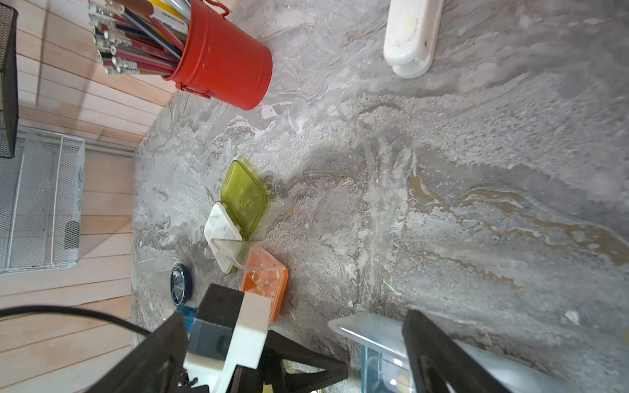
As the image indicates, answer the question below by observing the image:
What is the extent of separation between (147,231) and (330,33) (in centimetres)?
65.1

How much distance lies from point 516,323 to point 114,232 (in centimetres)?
94.0

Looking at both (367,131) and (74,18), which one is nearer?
(367,131)

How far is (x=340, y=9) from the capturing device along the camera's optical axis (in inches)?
10.32

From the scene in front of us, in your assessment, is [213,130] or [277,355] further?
[213,130]

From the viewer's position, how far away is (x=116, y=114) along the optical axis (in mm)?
625

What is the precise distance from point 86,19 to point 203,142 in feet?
0.951

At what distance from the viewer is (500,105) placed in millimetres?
173

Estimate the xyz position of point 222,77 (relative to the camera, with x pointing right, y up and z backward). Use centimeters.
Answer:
(-11.7, 14.1, -28.6)

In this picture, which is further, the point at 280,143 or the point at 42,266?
the point at 42,266

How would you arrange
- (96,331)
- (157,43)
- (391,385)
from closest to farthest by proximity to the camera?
(391,385), (157,43), (96,331)

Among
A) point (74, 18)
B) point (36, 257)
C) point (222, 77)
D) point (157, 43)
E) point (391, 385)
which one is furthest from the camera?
point (36, 257)

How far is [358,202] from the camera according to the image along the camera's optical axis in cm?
23.5

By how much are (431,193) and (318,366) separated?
0.582 feet

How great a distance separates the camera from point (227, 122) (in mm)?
394

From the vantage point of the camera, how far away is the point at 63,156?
594 mm

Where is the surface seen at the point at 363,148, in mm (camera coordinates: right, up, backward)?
(48, 45, -236)

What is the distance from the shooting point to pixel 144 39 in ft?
0.700

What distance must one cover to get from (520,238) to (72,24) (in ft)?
2.319

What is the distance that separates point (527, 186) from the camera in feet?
0.535

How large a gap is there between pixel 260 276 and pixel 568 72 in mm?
315

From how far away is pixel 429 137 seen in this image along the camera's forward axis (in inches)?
7.86

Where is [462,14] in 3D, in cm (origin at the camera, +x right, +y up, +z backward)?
(11.6, 13.4, -19.0)
